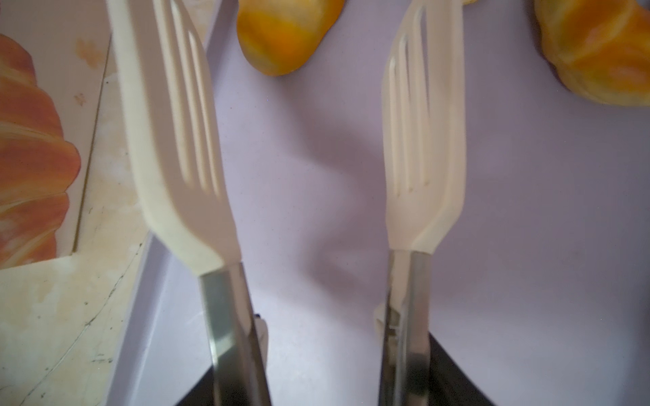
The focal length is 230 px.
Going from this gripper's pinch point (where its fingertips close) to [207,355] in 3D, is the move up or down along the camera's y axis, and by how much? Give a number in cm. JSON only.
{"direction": "down", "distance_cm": 3.4}

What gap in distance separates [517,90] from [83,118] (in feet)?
0.797

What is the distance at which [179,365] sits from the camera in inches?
5.15

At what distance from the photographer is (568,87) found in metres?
0.121

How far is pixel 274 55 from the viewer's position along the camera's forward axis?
11.2cm

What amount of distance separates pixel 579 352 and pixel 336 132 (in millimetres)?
173

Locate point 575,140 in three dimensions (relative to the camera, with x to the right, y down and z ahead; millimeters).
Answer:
(134, -29, 124)

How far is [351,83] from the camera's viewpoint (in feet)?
0.420

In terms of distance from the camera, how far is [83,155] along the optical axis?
0.131 metres

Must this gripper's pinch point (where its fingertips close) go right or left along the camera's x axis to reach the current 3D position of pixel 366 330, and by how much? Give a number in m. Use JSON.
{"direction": "right", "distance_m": 0.021}

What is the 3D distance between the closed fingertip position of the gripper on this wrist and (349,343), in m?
0.044

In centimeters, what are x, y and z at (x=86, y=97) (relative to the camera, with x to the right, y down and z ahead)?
(-13.7, -5.3, 12.8)

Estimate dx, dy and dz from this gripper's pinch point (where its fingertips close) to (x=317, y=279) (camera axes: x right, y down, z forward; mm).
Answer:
(-6, -8, 34)

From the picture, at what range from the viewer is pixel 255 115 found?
0.426 ft

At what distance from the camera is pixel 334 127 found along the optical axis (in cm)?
12.8

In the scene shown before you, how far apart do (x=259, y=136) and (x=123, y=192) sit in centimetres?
8.8

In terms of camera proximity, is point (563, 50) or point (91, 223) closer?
point (563, 50)

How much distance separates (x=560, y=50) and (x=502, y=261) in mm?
104

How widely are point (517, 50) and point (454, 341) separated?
155 mm

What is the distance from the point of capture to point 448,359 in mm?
65

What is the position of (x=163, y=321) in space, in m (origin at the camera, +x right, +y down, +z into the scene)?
(-0.096, 0.067, 0.131)

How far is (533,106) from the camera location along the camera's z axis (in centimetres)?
12.5

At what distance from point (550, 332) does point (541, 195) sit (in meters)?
0.070
